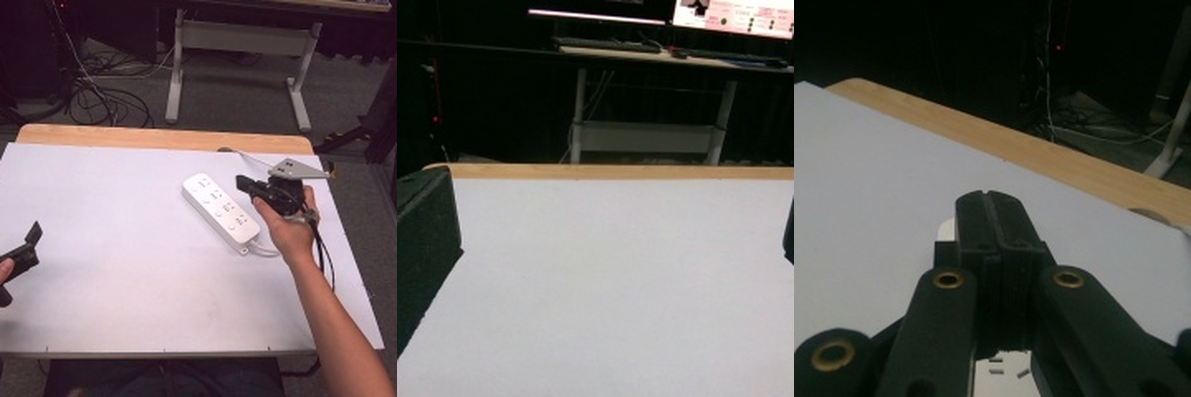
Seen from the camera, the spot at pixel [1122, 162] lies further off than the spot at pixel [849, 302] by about 149 cm.
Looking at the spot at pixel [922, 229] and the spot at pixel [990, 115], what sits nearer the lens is the spot at pixel [922, 229].
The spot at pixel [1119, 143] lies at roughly 189 cm from the camera.
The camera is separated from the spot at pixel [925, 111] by 55 cm.
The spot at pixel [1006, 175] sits 39 cm from the camera.
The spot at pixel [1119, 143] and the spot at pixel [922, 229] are 174 cm apart.
